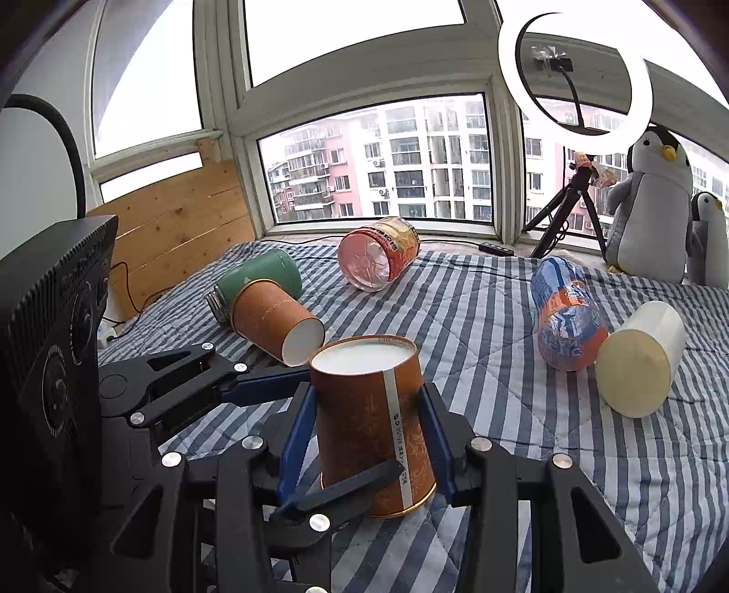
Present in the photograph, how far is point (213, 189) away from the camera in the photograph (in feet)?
2.051

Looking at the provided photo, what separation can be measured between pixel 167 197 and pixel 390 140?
0.548 m

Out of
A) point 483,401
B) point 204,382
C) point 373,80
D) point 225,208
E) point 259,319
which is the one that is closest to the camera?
point 204,382

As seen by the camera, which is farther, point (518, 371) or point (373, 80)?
point (373, 80)

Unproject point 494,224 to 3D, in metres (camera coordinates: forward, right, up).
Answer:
(0.524, 0.270, 0.194)

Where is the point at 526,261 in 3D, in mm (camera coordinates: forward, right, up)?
(377, 248, 86)

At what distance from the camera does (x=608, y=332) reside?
0.539 ft

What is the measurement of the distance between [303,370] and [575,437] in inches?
7.54

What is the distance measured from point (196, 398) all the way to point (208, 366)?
2.8cm

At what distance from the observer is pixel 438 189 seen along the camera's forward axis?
55.7 centimetres

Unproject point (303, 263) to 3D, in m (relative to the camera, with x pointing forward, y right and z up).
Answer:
(0.498, -0.113, 0.097)

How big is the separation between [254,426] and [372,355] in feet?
0.462

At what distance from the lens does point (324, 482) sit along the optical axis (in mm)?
131

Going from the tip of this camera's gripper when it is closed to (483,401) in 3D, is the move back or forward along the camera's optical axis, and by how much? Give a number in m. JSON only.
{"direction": "forward", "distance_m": 0.068}

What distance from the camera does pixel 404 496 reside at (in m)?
0.119

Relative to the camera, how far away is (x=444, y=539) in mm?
115

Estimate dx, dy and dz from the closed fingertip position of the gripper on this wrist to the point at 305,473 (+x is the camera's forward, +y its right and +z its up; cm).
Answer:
(3.7, -4.2, -6.9)

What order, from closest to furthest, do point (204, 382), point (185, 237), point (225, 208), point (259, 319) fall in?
point (204, 382)
point (259, 319)
point (185, 237)
point (225, 208)

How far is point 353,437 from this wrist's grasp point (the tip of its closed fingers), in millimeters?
23

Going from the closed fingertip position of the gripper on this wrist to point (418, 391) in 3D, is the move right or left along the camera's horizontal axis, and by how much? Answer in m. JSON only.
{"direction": "right", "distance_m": 0.022}

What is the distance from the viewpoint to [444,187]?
548mm

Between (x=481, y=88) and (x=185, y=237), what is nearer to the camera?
(x=481, y=88)

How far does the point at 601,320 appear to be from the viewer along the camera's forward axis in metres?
0.166

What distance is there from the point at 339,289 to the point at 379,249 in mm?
87

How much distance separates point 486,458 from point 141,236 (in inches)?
28.56

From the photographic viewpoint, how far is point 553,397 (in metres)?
0.182

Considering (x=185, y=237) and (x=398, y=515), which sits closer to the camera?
(x=398, y=515)
